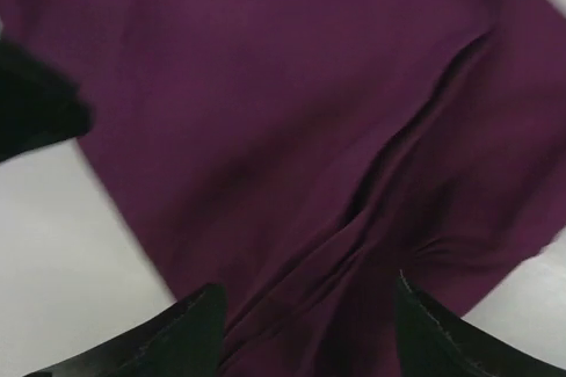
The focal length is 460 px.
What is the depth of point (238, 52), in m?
0.257
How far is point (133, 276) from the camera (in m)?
0.301
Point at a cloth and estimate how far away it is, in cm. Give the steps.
Position in the image: (327, 121)
Opposite edges: (121, 211), (555, 9)
Span in pixels = √((555 − 121)² + (211 − 9)²) = 479 px
Physical span ≈ 26.9 cm
Depth = focal length × physical span ÷ span in pixels = 460 × 26.9 ÷ 479 = 25.8 cm
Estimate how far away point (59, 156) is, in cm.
31.1
